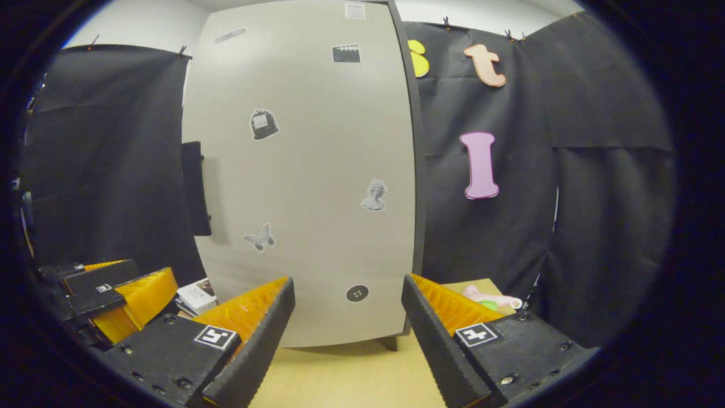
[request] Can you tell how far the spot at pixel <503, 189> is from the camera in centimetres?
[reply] 89.4
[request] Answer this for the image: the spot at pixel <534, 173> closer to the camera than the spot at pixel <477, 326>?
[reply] No.
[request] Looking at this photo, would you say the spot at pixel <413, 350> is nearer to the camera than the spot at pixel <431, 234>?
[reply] Yes.
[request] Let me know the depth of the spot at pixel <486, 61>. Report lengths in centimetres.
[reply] 82.0
